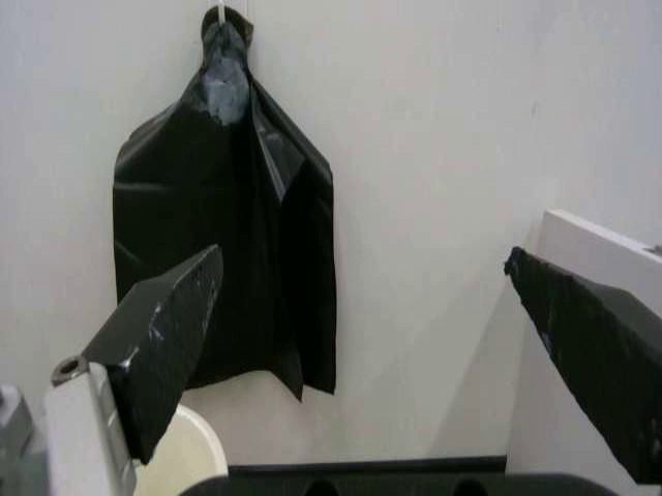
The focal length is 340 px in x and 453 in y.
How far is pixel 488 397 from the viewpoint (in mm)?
616

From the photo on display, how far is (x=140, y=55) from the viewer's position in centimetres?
46.3

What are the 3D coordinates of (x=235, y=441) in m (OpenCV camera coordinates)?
(-0.165, 0.263, 0.611)

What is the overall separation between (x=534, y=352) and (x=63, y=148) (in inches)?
30.66

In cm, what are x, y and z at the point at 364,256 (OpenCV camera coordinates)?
(6.3, 0.8, 54.4)

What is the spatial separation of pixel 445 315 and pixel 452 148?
0.694 ft

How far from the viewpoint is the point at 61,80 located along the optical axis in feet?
1.52

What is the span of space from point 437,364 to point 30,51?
2.336 ft

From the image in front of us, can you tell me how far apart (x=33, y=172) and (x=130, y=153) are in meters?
0.18

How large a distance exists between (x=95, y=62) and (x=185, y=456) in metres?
0.41

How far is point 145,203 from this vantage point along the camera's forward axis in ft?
1.48

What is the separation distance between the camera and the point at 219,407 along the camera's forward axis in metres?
0.59

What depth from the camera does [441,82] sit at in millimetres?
492

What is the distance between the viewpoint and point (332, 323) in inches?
19.57

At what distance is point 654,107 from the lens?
1.687ft

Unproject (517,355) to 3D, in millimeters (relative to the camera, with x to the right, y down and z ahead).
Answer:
(347, 143, 599)

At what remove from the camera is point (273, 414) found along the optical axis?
602mm

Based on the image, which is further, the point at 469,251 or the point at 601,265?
the point at 469,251

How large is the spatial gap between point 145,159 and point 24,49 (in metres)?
0.20
